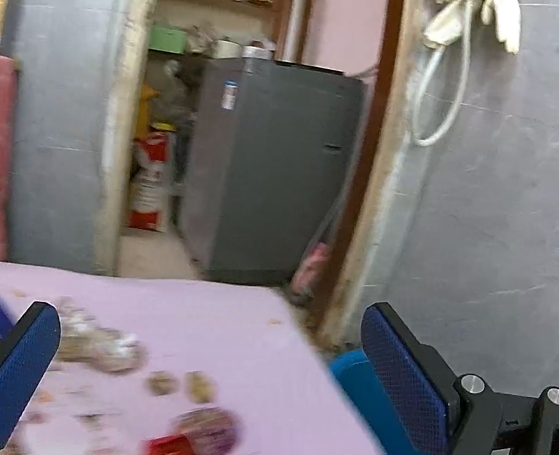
Work out how far point column 299, row 128 is from the camera's viewpoint. Answer in centimetres. Use a full sentence.
The camera is separated from point column 299, row 128 by 123.7 centimeters.
Between the doorway at column 264, row 71 and point column 182, row 329, which is further from where the shot was taken? Use a full sentence. (Use "N/A" if it's out of view.)
Of point column 182, row 329 and the doorway at column 264, row 71, the one sitting further away is the doorway at column 264, row 71.
distance from point column 411, row 74 to point column 258, row 7? Answer in centimetres. Reply in plain English.
Straight-line distance, point column 411, row 74 to point column 258, row 7: 136.8 centimeters.
